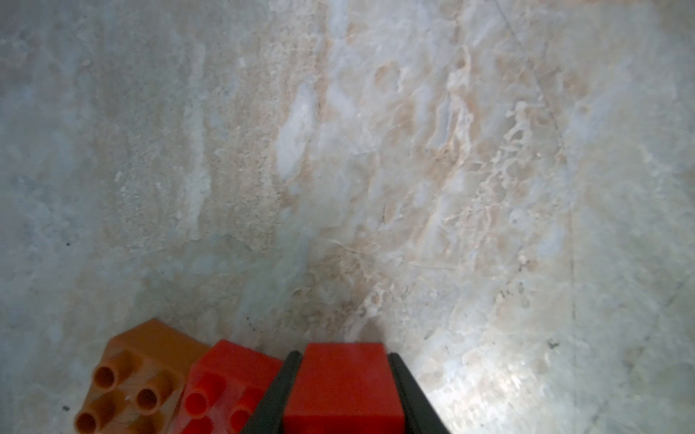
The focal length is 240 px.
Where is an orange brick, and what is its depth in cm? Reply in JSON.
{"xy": [139, 375], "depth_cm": 8.9}
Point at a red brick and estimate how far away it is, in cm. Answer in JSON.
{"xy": [343, 387], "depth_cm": 7.2}
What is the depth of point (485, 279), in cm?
9.9
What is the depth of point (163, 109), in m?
0.107
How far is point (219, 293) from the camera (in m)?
0.105
